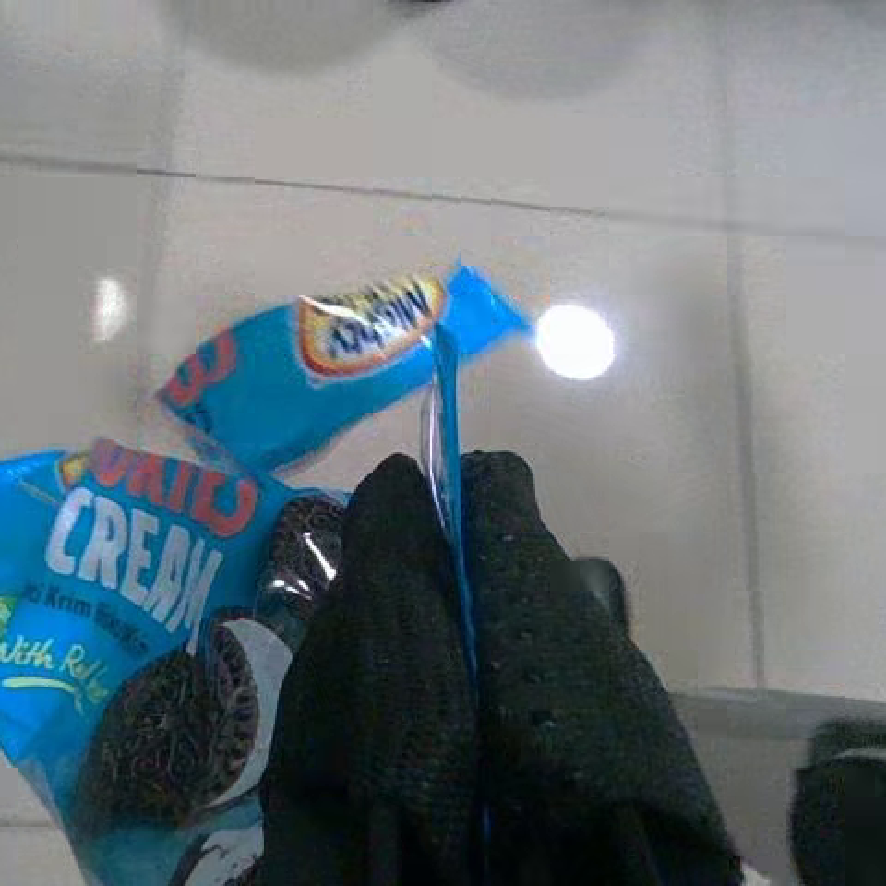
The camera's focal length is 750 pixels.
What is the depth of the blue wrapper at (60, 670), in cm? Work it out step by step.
Physical size ≈ 7.2 cm
Opposite edges: (56, 818), (68, 455)
Size in pixels = √((68 - 56)² + (818 - 455)²) = 363 px
Depth = focal length × physical size / size in pixels = 750 × 7.2 / 363 = 14.9 cm
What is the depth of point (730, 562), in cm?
66.9
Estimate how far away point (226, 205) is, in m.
0.676
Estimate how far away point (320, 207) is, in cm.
68.3
